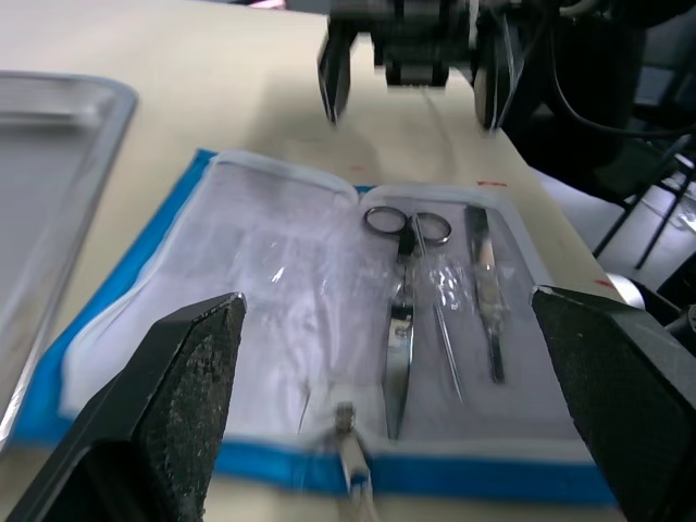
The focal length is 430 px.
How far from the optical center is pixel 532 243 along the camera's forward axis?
23.0cm

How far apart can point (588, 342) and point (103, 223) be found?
0.21 m

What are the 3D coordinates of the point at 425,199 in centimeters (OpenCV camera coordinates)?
(4.2, -3.4, 24.2)

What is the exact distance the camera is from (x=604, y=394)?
0.246 feet

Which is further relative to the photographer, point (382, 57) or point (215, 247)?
point (382, 57)

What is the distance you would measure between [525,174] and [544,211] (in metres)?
0.05

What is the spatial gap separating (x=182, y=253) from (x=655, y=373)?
0.580 feet

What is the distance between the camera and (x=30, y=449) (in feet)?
0.41

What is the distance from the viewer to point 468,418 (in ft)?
0.46

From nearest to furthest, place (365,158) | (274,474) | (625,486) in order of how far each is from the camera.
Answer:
(625,486) → (274,474) → (365,158)

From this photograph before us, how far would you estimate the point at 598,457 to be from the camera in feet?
0.25

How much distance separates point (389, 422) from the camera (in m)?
0.14

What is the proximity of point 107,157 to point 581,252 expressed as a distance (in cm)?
27.9

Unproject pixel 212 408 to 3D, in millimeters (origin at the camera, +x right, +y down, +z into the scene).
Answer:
(-25, 27, 79)

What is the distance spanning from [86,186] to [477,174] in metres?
0.24

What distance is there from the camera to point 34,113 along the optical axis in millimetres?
296

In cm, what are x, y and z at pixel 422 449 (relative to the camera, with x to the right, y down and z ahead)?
(2.2, 5.8, 13.2)

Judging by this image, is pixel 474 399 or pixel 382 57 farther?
pixel 382 57

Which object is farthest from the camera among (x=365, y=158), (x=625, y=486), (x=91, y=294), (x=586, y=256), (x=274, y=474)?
(x=365, y=158)

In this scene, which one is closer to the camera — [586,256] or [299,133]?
[586,256]

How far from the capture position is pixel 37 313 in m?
0.17

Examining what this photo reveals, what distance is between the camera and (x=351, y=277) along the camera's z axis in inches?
7.45

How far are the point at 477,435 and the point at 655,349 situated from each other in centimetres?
8.2
